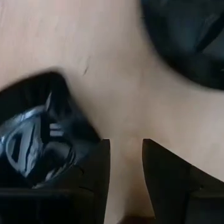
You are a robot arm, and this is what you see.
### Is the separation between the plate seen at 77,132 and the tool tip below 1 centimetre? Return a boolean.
false

